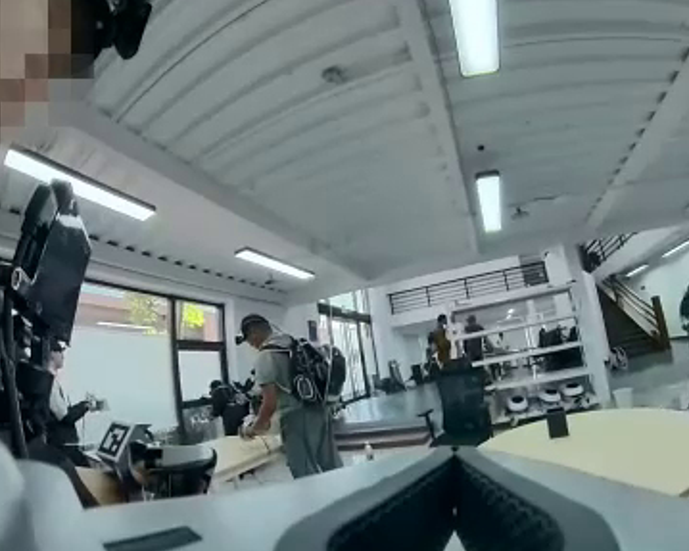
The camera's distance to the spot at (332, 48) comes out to 5.0 feet.
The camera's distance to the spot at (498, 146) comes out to 7.2 feet.
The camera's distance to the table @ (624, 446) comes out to 1.9 feet.
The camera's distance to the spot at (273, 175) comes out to 8.6 feet.
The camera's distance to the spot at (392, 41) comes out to 4.7 feet.
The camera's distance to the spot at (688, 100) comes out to 3.3 feet.
